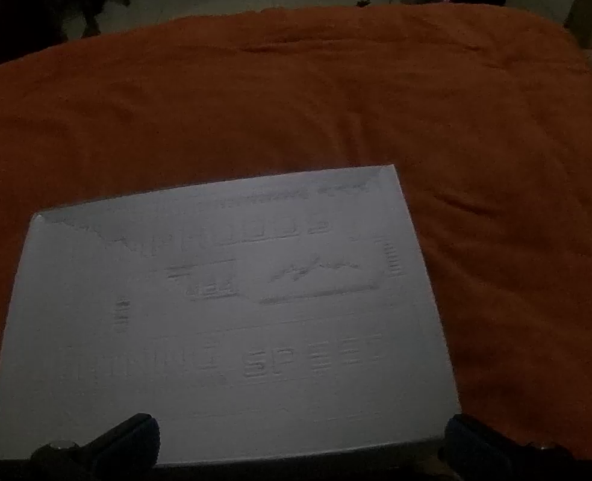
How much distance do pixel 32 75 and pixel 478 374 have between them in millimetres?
1033

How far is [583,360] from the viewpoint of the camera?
0.367 meters

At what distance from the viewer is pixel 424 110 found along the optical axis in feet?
2.143

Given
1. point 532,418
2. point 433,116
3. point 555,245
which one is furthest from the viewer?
point 433,116

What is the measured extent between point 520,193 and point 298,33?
551 mm

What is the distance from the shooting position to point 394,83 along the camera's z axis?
70.1 centimetres

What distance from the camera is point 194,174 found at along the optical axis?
1.942 feet

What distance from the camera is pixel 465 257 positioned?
0.469 metres

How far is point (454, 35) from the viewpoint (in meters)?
0.805

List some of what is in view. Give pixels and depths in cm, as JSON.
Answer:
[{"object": "orange cloth", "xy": [543, 177], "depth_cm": 53.9}]

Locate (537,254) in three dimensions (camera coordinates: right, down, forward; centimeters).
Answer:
(27.5, 0.6, 46.0)

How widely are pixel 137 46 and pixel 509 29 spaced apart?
791mm

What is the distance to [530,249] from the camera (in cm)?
46.7

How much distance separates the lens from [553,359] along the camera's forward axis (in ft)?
1.220

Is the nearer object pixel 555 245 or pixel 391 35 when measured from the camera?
pixel 555 245

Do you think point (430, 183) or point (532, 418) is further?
point (430, 183)

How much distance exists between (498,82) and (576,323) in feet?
1.578

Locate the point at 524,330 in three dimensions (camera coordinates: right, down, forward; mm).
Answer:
(227, 82, 396)
